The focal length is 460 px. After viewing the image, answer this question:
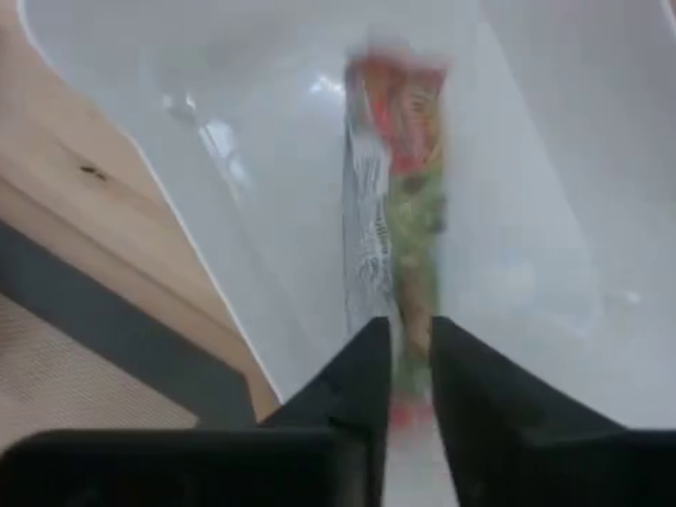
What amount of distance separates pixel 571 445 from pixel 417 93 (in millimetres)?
151

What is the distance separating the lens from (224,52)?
18.5 centimetres

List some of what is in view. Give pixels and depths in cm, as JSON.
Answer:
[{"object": "white tray", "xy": [647, 211], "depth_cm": 14.1}]

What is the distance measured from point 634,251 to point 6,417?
0.265m

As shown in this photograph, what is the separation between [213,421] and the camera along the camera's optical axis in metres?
0.204

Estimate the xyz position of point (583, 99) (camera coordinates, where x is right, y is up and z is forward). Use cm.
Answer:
(8.4, 5.2, 15.0)

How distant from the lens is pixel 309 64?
18.4 cm

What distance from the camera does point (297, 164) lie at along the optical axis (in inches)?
7.40

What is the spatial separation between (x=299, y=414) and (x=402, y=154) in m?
0.118

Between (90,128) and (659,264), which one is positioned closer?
(659,264)

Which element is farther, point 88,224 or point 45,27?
point 88,224

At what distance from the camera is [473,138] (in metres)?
0.184

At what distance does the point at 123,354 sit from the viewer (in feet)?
0.663

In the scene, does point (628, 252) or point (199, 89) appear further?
point (199, 89)

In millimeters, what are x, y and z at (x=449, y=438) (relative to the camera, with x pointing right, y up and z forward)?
(22, -35, 86)

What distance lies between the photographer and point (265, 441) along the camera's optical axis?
0.117 ft

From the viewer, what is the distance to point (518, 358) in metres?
0.189

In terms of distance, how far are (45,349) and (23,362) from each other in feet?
0.038
